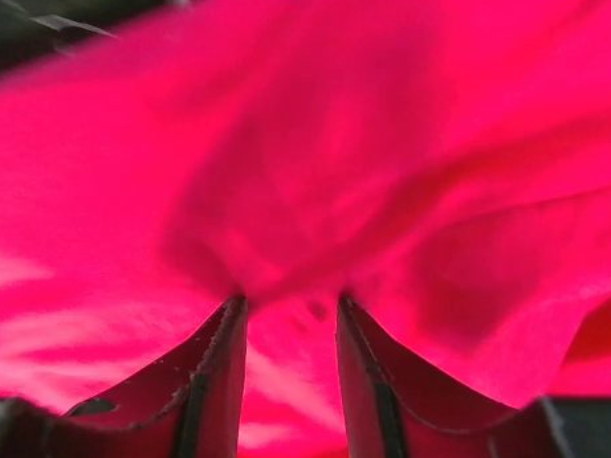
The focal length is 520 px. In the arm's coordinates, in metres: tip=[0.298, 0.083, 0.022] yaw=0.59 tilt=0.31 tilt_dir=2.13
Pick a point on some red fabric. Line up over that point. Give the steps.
Red fabric: at (451, 122)
Where the gripper would land: (289, 310)
Offset right in the image ≈ 0.038 m
Offset up in the image ≈ 0.055 m
Image right, in the arm's axes = (cos(yaw), sin(yaw)) = (cos(0.59), sin(0.59)) = (0.831, 0.556)
Image up, in the arm's axes = (-sin(yaw), cos(yaw)) = (-0.556, 0.831)
Move = offset right × image right + offset up × image up = 0.038 × (0.831, 0.556) + 0.055 × (-0.556, 0.831) = (0.001, 0.067) m
New position = tip + move = (0.298, 0.083) + (0.001, 0.067) = (0.299, 0.150) m
Distance to move = √(0.001² + 0.067²) = 0.067 m
Lined up before the move (within 0.02 m)? 0.067 ≥ 0.02, so no
